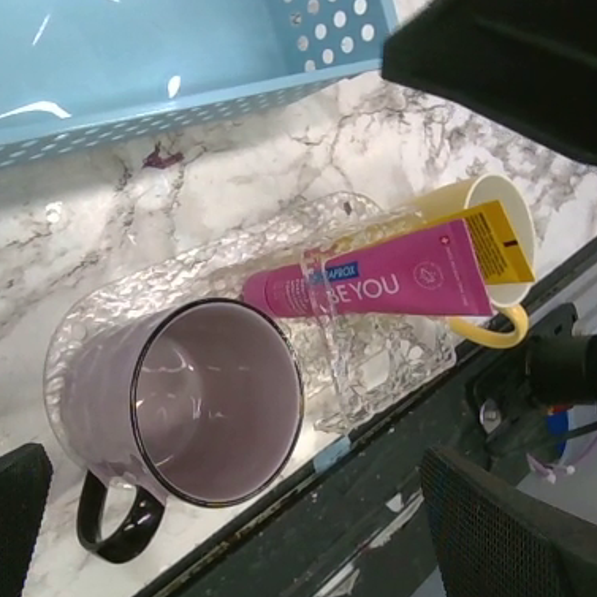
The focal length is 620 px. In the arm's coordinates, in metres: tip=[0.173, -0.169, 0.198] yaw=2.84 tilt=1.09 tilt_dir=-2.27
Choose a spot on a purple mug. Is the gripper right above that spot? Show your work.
Purple mug: at (201, 398)
Going straight down, the gripper lands at: (12, 446)
Offset right in the image: about 0.094 m
Offset up in the image: about 0.026 m
Image right, in the arm's axes = (cos(yaw), sin(yaw)) = (cos(2.84), sin(2.84)) = (-0.955, 0.297)
Image up, in the arm's axes = (-sin(yaw), cos(yaw)) = (-0.297, -0.955)
Move = offset right * image right + offset up * image up = 0.094 * (-0.955, 0.297) + 0.026 * (-0.297, -0.955) = (-0.097, 0.003) m
Goal = tip + move = (0.173, -0.169) + (-0.097, 0.003) = (0.076, -0.166) m
Distance to move = sqrt((-0.097)^2 + 0.003^2) = 0.097 m
Lined up (within 0.02 m)? 0.097 >= 0.02, so no
